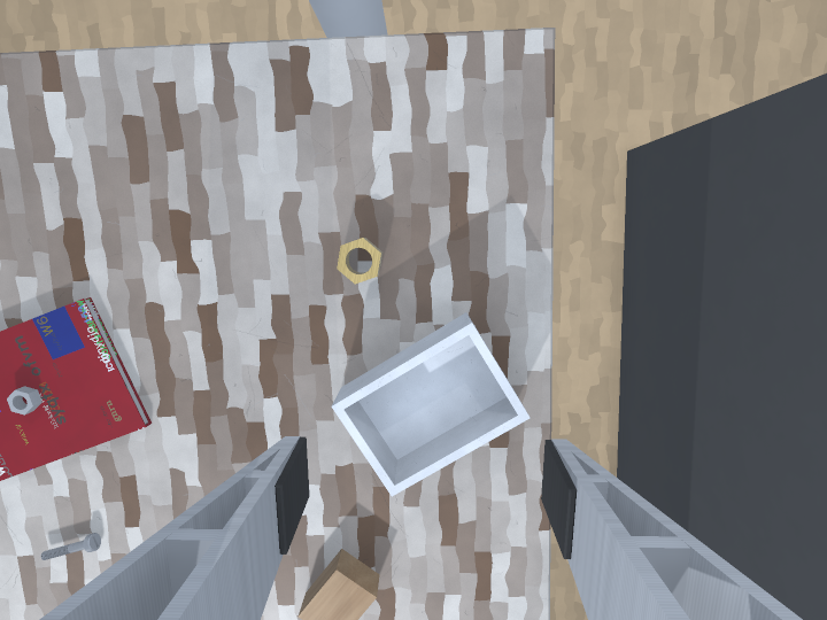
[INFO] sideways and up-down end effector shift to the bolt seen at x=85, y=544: left by 296 mm, down by 227 mm
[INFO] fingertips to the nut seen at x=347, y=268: 269 mm
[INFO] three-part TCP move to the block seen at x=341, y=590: left by 70 mm, down by 257 mm, forward by 231 mm
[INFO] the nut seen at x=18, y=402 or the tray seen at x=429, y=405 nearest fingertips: the tray
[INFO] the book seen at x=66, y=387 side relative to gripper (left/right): left
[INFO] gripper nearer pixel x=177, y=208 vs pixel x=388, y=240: pixel x=388, y=240
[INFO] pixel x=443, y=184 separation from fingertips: 295 mm
